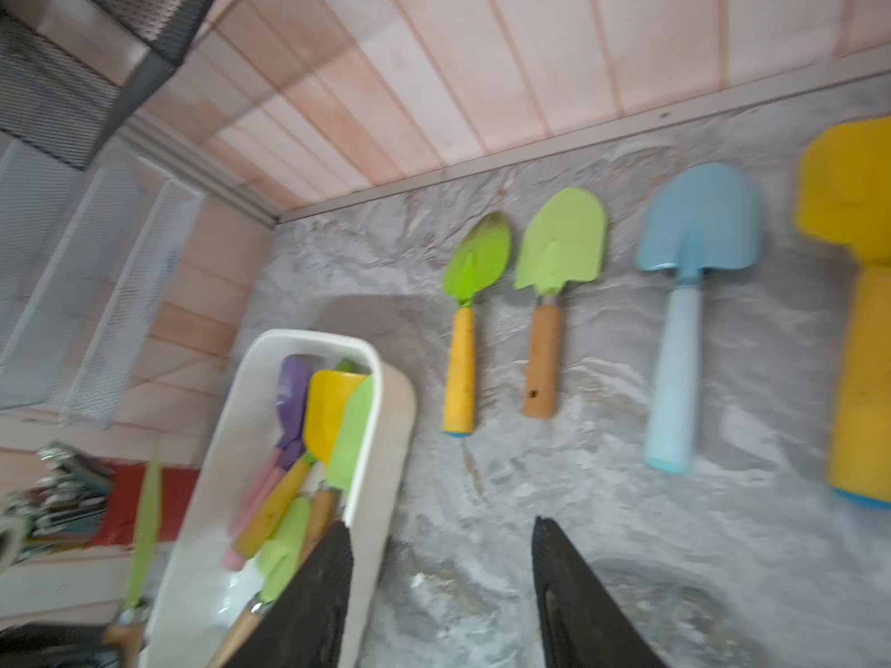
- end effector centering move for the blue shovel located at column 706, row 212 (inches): 6.7 to the right, 1.7 up
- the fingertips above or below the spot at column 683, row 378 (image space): below
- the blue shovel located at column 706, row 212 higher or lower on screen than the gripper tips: higher
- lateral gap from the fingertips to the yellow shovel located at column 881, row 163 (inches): 9.0 to the right
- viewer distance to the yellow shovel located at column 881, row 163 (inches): 7.8
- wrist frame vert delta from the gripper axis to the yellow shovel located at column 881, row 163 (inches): 2.9 up
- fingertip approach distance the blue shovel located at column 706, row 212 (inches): 7.5
